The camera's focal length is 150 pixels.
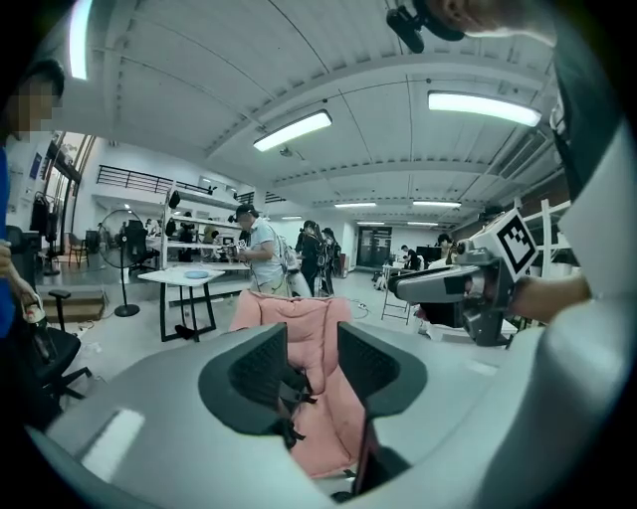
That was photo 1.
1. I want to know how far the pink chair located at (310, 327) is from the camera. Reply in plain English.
The depth is 2.5 ft.
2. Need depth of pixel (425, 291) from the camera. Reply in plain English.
Estimated at 0.4 ft.
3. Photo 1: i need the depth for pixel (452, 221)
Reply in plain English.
It's about 14.1 ft away.
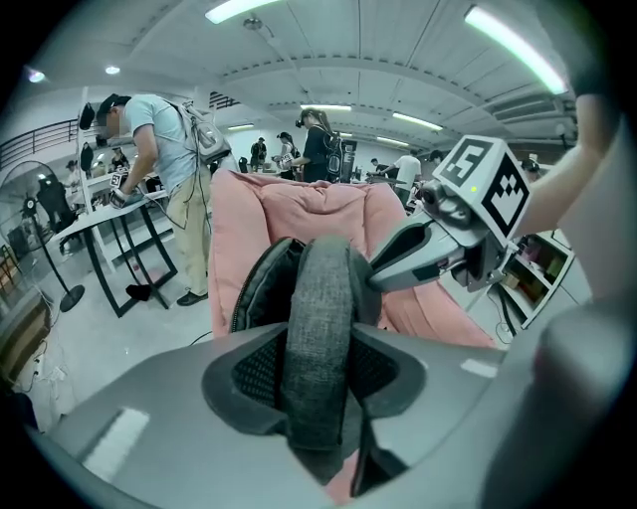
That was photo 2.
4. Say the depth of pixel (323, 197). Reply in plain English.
Depth: 1.5 ft.
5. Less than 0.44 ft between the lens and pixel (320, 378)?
Yep.
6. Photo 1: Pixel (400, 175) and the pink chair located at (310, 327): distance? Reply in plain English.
About 11.6 ft.
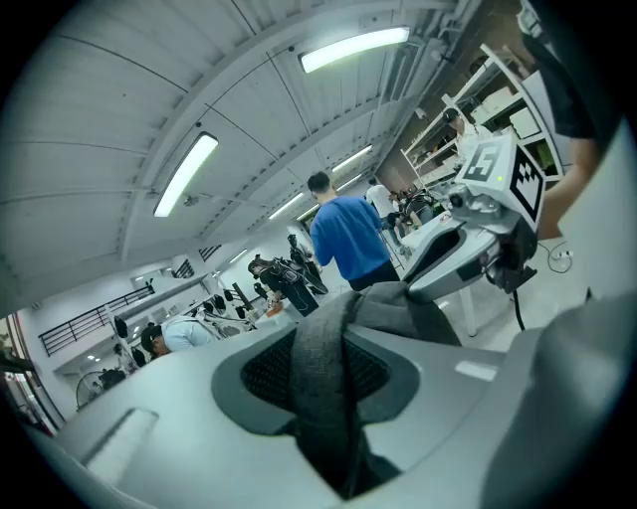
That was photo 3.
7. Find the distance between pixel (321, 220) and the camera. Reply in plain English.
Maybe 3.4 ft.
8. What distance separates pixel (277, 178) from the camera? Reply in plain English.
The camera is 10.4 ft from pixel (277, 178).
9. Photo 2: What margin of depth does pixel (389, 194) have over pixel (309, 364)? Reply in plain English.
Looks like 1.5 ft.
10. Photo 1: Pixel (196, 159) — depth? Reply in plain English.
7.3 ft, roughly.
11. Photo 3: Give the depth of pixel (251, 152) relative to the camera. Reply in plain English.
I'd estimate 6.5 ft.
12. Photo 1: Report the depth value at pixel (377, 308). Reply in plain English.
Its depth is about 9.6 ft.
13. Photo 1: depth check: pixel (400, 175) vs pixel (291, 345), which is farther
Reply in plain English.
My answer is pixel (400, 175).
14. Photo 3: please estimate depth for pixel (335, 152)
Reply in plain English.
11.5 ft.
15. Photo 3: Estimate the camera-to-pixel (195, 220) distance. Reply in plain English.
It's 8.5 ft away.
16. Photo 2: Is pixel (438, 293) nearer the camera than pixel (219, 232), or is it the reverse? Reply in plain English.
It looks like pixel (219, 232) is nearer.
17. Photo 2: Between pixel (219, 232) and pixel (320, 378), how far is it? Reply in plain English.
About 1.0 ft apart.
